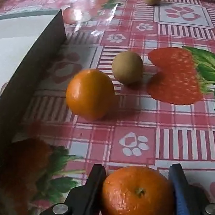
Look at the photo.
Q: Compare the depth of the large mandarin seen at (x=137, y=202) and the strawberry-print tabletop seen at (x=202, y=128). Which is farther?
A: The strawberry-print tabletop is more distant.
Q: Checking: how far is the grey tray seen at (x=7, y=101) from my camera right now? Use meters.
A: Roughly 0.128m.
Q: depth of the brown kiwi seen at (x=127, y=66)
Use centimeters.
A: The depth is 15.9cm.
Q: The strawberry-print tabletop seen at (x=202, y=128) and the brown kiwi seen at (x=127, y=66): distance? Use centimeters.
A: approx 7.4cm
